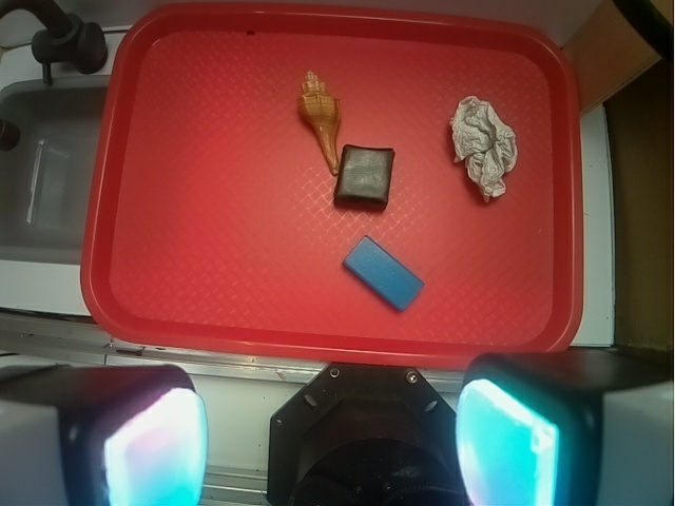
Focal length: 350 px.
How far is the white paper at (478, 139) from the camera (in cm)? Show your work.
True size ≈ 6.5 cm
Edges: (456, 109), (504, 173)
Size in the image = √((504 - 456)² + (173 - 109)²) = 80 px
Distance = focal length · true size / size in the image = 350 · 6.5 / 80 = 28.4 cm
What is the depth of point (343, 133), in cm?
30.0
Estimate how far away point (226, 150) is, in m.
0.301
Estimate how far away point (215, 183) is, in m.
0.298
